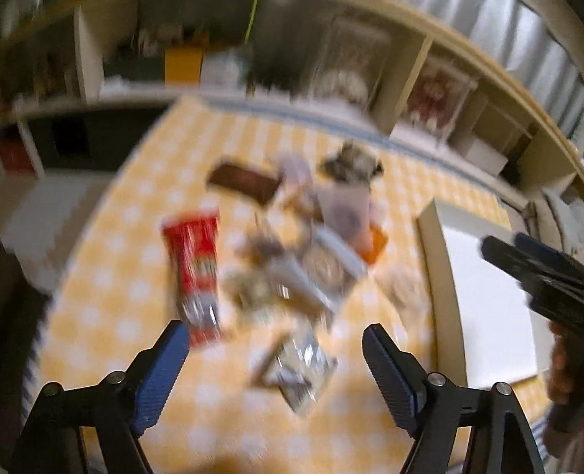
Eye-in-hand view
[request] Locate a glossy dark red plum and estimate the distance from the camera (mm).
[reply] No glossy dark red plum in this image.
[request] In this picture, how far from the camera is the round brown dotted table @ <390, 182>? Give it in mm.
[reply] Not in frame.
[request] How far is pixel <404, 364> from pixel <218, 230>? Give it in mm.
[reply] About 247mm.
[request] What depth would a depth sensor at the camera report for pixel <207, 411>? Give it in mm.
[reply] About 184mm.
[request] Point to a silvery packet, then give the depth in mm.
[reply] <296, 365>, 222mm
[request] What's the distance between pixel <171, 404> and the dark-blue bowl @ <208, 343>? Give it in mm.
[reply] Dark-blue bowl not found.
[request] Estimate the distance from the camera to the red packet. Give it in mm.
[reply] About 226mm.
